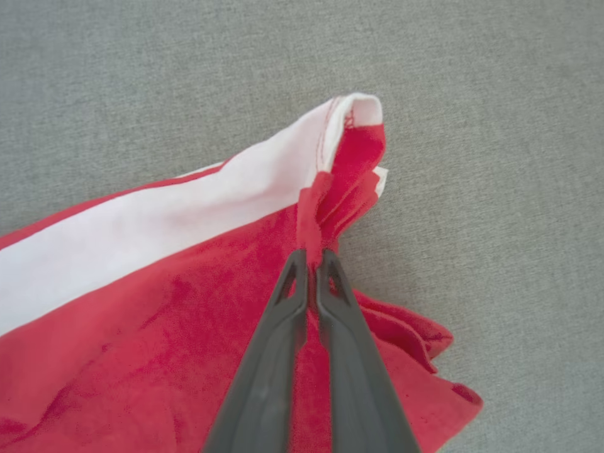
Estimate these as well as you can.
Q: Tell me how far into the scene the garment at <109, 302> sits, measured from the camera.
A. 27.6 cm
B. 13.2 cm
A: B. 13.2 cm
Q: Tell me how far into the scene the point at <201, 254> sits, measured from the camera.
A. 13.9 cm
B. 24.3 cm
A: A. 13.9 cm
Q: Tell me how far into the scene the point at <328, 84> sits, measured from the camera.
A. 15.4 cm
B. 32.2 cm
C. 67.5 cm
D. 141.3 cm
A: A. 15.4 cm
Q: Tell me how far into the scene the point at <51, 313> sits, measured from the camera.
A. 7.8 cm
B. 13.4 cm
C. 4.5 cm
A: B. 13.4 cm
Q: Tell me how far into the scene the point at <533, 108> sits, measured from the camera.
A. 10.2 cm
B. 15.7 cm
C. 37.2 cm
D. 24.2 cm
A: B. 15.7 cm
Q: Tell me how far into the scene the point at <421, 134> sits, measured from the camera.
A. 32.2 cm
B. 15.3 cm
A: B. 15.3 cm
